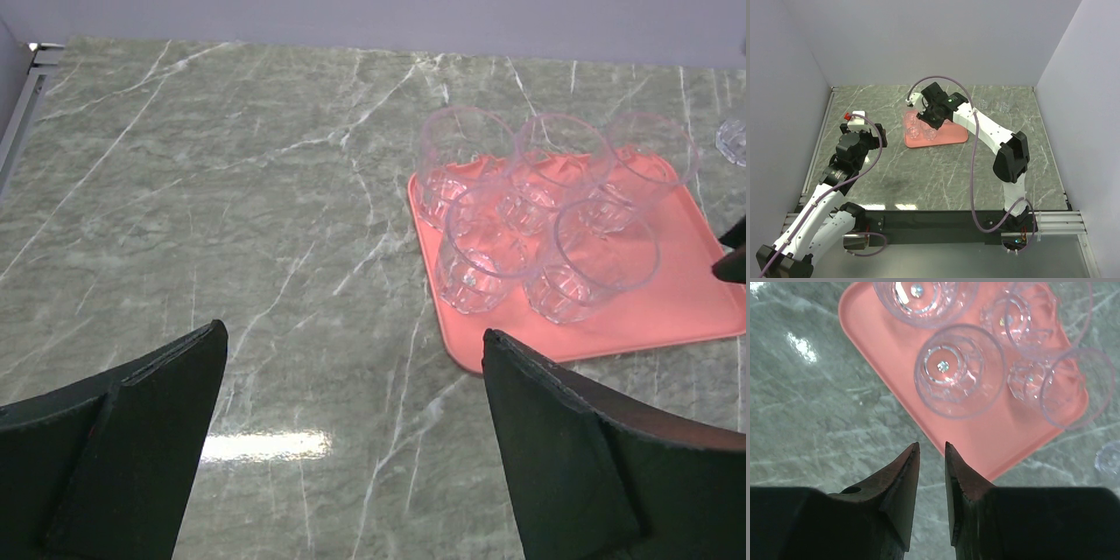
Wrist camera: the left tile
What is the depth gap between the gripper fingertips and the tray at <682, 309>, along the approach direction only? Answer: around 178mm
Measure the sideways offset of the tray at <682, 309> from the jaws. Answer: right by 301mm
